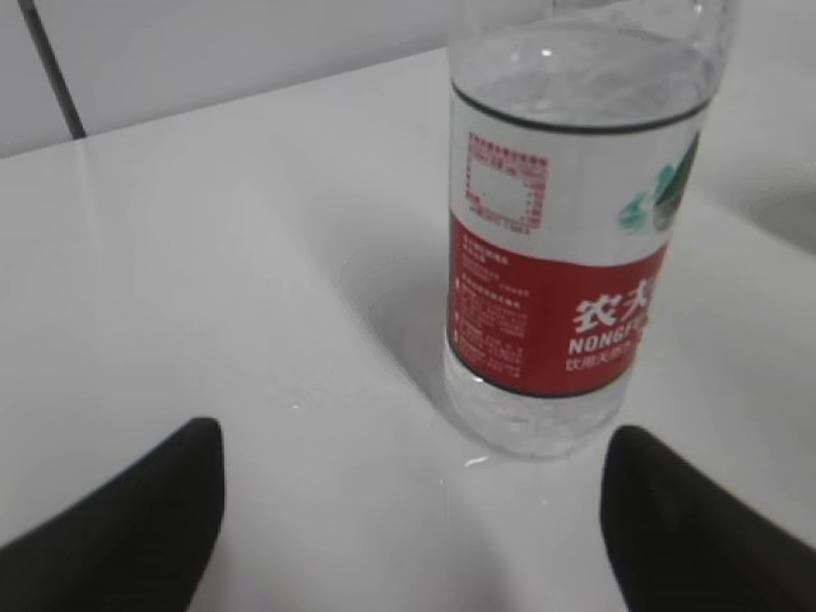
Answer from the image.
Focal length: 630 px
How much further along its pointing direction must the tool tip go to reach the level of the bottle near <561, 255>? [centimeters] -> 4.1 cm forward.
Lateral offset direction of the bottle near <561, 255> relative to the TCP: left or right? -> Right, judging by the image.
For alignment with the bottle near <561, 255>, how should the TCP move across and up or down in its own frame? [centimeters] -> Shift 3.4 cm right and 2.6 cm up.
